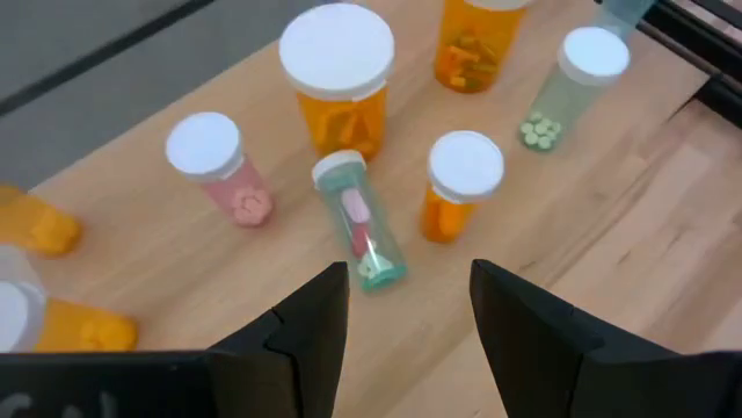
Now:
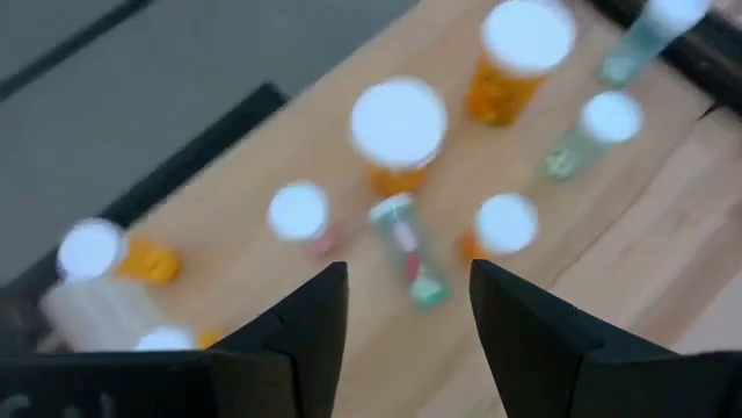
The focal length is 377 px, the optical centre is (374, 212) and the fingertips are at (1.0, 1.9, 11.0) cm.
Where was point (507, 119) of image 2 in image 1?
[479, 86]
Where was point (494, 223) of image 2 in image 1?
[451, 162]
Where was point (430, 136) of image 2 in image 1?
[376, 61]
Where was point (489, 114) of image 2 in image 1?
[460, 79]
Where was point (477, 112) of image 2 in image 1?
[445, 76]
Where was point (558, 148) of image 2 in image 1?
[535, 114]
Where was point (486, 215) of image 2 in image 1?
[441, 152]
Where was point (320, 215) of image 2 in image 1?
[233, 147]
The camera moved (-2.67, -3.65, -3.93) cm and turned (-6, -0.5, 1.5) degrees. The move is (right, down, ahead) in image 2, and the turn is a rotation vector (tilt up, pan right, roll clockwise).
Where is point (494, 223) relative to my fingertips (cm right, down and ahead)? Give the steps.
Same point in image 1: (451, 162)
Lens distortion: small
Without the rotation = (451, 162) rotated by (6, 0.5, -1.5) degrees = (454, 119)
Shift in y = 119 - 223 = -104 px
Pixels from centre = 119 - 212 = -93 px
Depth = (focal length * move down - pixels from centre * move ahead) / shift = (377 * (-3.65) - (-93) * (-3.93)) / (-104) = (-1376.05 - 365.49) / (-104) = -1741.54 / (-104) = 16.7 cm
Right of the camera = (x - centre x) * depth / focal length = (494 - 374) * 16.7 / 377 = 5.3 cm
Down from the camera = (y - centre y) * depth / focal length = (223 - 212) * 16.7 / 377 = 0.5 cm
From the fingertips = (right, down, depth) - fingertips = (5.3, 0.5, 16.7) - (1.0, 1.9, 11.0) = (4.3, -1.4, 5.7) cm
Is that point where the fingertips would close? no
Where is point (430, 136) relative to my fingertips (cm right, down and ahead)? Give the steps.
Same point in image 1: (376, 61)
Lens distortion: small
Without the rotation = (376, 61) rotated by (6, 0.5, -1.5) degrees = (375, 13)
Shift in y = 13 - 136 = -123 px
Pixels from centre = 13 - 212 = -199 px
Depth = (focal length * move down - pixels from centre * move ahead) / shift = (377 * (-3.65) - (-199) * (-3.93)) / (-123) = (-1376.05 - 782.07) / (-123) = -2158.12 / (-123) = 17.5 cm
Right of the camera = (x - centre x) * depth / focal length = (430 - 374) * 17.5 / 377 = 2.6 cm
Down from the camera = (y - centre y) * depth / focal length = (136 - 212) * 17.5 / 377 = -3.5 cm
From the fingertips = (right, down, depth) - fingertips = (2.6, -3.5, 17.5) - (1.0, 1.9, 11.0) = (1.6, -5.4, 6.5) cm
Is that point where the fingertips would close? no
